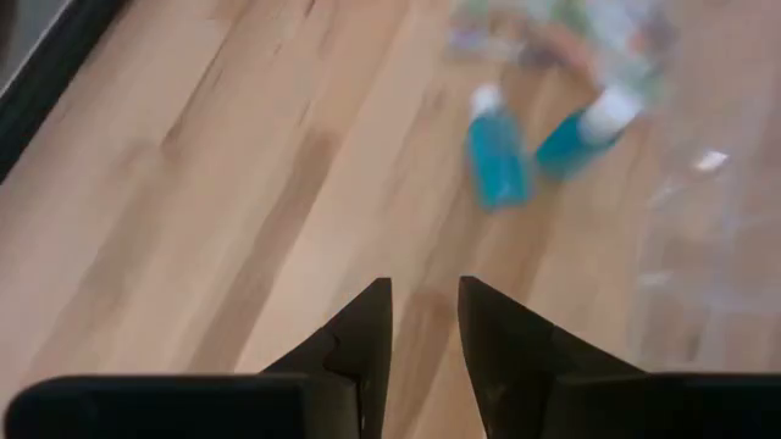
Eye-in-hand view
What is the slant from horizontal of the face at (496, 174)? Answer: 19°.
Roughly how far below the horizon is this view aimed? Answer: 77°.
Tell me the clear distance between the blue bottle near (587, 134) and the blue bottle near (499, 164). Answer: 0.9 cm.
